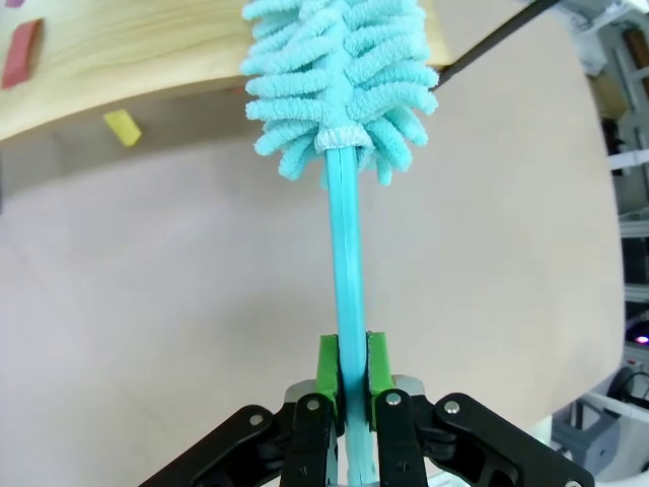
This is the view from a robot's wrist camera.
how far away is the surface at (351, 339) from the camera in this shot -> 12.3cm
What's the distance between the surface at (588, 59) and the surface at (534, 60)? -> 185.9cm
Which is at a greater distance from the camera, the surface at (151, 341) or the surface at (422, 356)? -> the surface at (422, 356)
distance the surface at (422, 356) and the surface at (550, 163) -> 30.0cm
